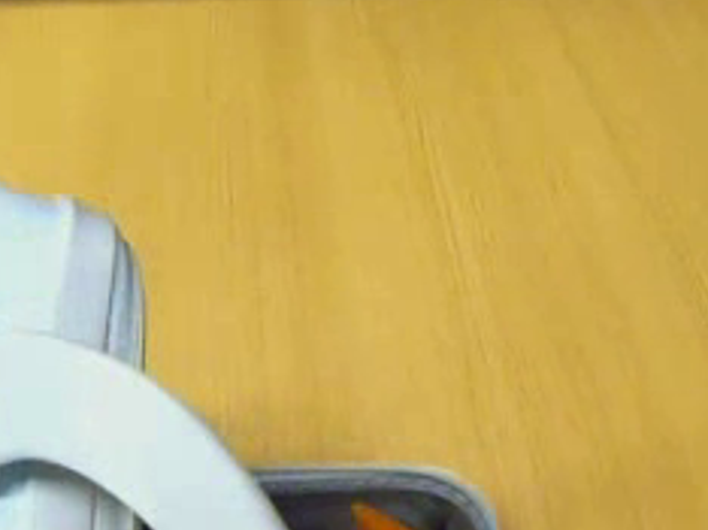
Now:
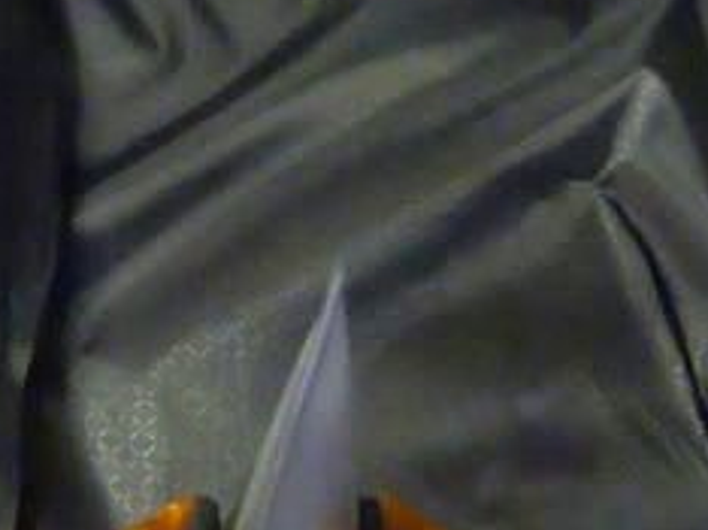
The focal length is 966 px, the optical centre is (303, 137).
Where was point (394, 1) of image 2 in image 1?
out of view
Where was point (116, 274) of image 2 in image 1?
out of view
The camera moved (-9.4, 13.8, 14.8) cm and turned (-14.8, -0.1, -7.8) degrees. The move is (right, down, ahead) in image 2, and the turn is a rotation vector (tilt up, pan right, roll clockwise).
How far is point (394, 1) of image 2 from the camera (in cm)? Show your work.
Same point in image 1: out of view, so can't triangulate
Depth by eye ≈ 24.0 cm
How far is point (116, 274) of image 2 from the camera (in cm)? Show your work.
Same point in image 1: out of view, so can't triangulate
Depth by eye ≈ 19.7 cm
